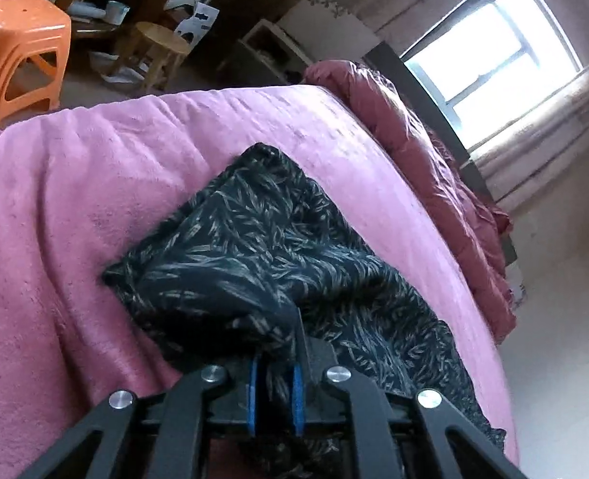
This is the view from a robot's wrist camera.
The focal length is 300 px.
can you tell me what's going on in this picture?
a black gripper is at a dark leaf-patterned cloth lying on a pink-covered bed, with a window and a couple of stools in the background.
distance from camera to the dark pink quilt at (425,173)?
40.4in
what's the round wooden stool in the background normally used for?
it's normally used for sitting on.
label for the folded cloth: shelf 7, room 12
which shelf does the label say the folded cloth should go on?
the label says it should go on shelf 7.
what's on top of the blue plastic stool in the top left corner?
that stool is orange, not blue.
From the dark pink quilt at (425,173), how far is the point at (157,176)?
42.3in
